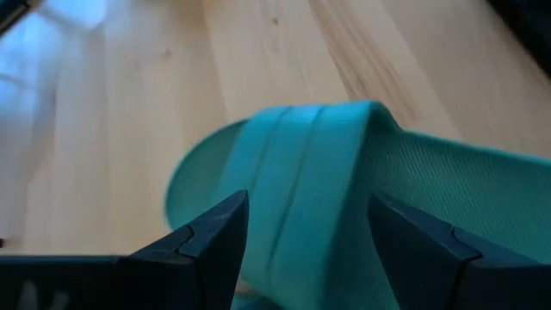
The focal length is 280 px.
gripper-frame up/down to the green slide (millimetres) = up: 13
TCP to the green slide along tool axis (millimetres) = 24
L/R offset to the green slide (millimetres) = right: 5
